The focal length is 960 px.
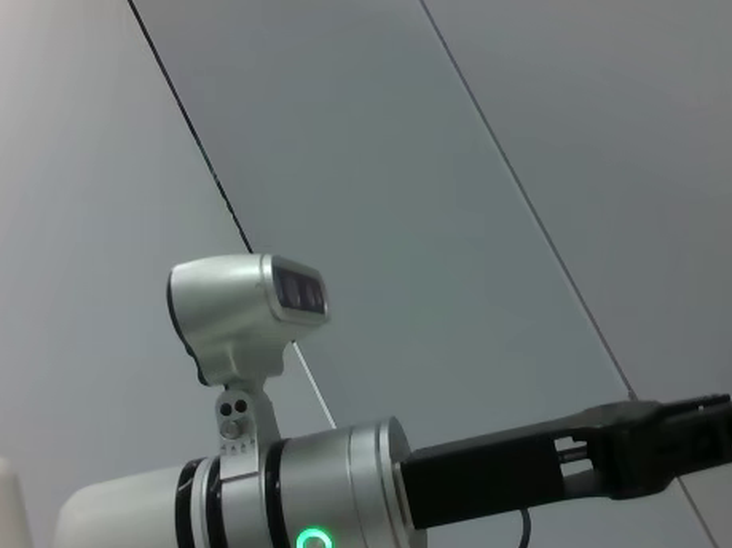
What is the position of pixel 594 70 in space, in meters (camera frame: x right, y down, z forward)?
(0.146, -0.130, 0.619)

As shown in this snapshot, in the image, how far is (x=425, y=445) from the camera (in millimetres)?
884

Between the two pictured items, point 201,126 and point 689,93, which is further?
point 201,126

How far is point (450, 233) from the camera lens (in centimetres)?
77.2

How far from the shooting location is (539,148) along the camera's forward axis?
0.67 meters

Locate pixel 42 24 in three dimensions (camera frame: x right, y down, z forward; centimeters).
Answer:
(-33.9, -26.2, 103.3)

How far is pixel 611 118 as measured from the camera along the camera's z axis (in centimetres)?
61.7

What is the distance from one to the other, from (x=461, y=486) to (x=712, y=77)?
1.014 feet

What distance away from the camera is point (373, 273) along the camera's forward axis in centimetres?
87.1

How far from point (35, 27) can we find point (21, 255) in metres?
0.26

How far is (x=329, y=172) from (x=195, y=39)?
24.1cm

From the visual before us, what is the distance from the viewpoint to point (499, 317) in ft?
2.47

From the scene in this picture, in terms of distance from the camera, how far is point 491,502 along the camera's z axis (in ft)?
1.24

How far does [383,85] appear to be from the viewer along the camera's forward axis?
0.79 metres

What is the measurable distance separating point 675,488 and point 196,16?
25.63 inches

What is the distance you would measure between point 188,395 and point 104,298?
0.12 m

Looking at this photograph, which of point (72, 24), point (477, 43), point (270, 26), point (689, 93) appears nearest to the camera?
point (689, 93)

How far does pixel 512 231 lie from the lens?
28.14 inches

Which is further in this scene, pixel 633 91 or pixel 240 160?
pixel 240 160

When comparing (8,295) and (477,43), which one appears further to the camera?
(8,295)

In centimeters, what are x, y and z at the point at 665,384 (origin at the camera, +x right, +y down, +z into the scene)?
(20.1, 7.4, 64.3)

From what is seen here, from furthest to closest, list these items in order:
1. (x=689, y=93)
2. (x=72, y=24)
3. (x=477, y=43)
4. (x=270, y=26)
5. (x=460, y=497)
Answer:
(x=72, y=24) > (x=270, y=26) > (x=477, y=43) > (x=689, y=93) > (x=460, y=497)

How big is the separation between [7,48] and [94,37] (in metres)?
0.09
